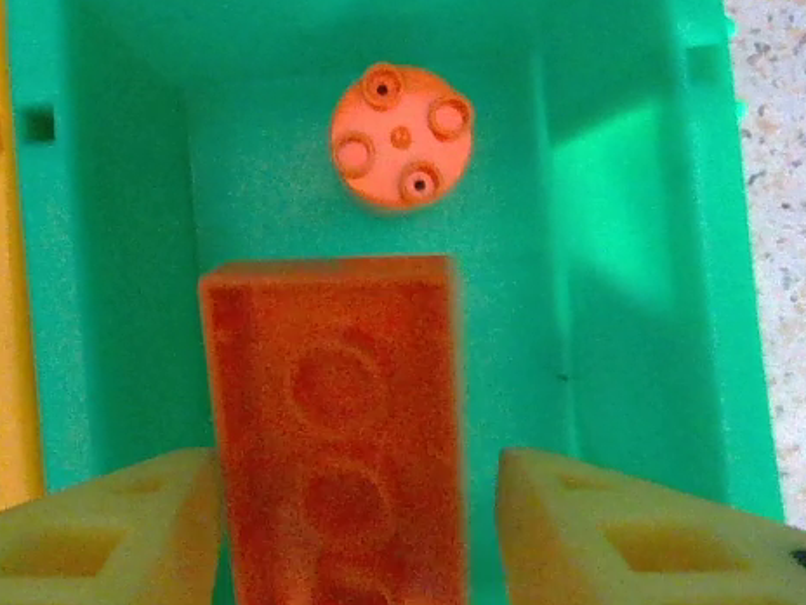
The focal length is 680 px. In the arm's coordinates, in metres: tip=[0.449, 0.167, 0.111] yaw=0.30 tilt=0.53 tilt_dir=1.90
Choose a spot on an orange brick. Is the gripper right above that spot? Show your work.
Orange brick: at (336, 388)
Going straight down, the gripper lands at: (358, 484)
Offset right in the picture ~ -0.003 m
Offset up in the picture ~ 0.014 m
Picture right, in the arm's axes = (cos(yaw), sin(yaw)) = (cos(0.30), sin(0.30)) = (0.955, 0.296)
Picture up, in the arm's axes = (-sin(yaw), cos(yaw)) = (-0.296, 0.955)
Move = offset right * picture right + offset up * picture up = -0.003 * (0.955, 0.296) + 0.014 * (-0.296, 0.955) = (-0.007, 0.012) m
Goal = tip + move = (0.449, 0.167) + (-0.007, 0.012) = (0.442, 0.179) m
Distance to move = sqrt((-0.007)**2 + 0.012**2) = 0.014 m
Lined up (within 0.02 m)? 0.014 < 0.02, so yes
